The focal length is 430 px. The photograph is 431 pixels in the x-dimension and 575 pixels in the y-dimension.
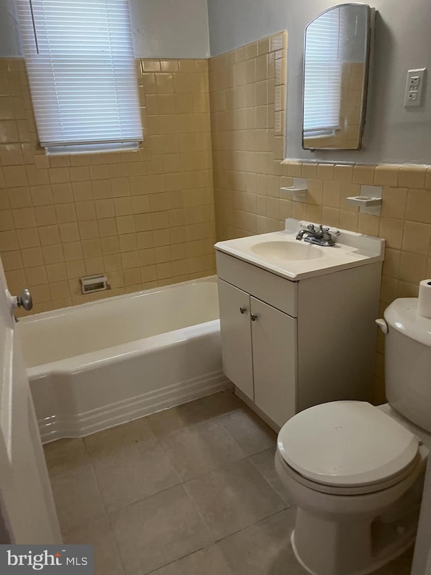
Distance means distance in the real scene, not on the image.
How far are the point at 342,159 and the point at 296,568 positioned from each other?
5.07 ft

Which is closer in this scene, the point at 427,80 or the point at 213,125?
the point at 427,80

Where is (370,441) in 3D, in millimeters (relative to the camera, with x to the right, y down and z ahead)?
(474, 471, 1317)

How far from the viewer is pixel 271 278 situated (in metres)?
1.67

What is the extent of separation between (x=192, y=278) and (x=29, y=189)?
47.0 inches

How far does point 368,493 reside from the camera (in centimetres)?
120

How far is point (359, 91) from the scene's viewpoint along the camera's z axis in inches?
65.3

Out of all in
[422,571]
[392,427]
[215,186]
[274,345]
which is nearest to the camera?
[422,571]

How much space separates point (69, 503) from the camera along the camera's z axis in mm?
1699

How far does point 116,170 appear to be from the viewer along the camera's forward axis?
2.61 m

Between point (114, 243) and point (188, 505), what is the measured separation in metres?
1.63

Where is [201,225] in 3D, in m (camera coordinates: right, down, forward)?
(-0.10, -0.43, 2.98)

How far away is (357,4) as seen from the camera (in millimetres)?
1586

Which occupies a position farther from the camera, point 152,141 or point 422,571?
point 152,141

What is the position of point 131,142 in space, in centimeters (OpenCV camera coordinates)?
(-51, -88, 262)

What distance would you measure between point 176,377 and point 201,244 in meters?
1.10

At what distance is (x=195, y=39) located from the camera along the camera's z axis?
261 cm

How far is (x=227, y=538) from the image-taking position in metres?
1.52

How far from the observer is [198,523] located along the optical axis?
5.20 feet

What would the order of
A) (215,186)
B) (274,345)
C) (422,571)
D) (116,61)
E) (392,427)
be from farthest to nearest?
(215,186) → (116,61) → (274,345) → (392,427) → (422,571)

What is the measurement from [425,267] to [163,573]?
1382 mm

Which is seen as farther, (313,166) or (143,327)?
(143,327)

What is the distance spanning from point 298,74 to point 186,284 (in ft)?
4.95
